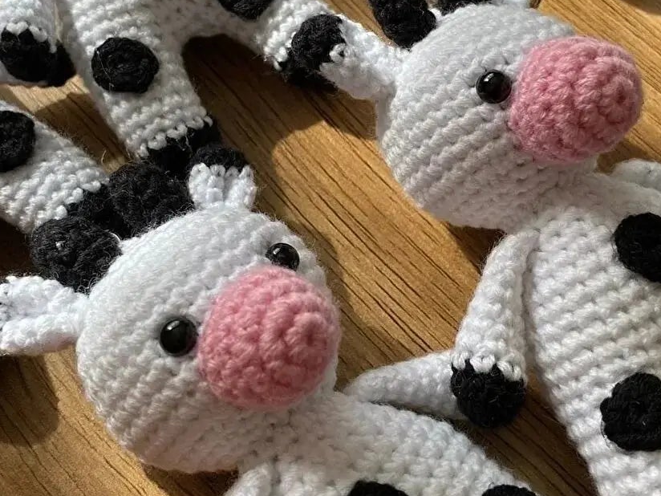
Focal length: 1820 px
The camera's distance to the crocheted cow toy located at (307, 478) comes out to 311 millimetres.
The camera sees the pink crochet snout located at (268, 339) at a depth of 298 millimetres.
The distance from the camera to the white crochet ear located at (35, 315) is 323 millimetres.
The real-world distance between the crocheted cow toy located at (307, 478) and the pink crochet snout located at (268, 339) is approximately 29 millimetres.
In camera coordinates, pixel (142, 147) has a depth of 356 millimetres.
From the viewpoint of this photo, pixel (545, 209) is 334 millimetres away.
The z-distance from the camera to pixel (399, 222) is 360 millimetres.
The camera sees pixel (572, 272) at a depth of 327 millimetres.
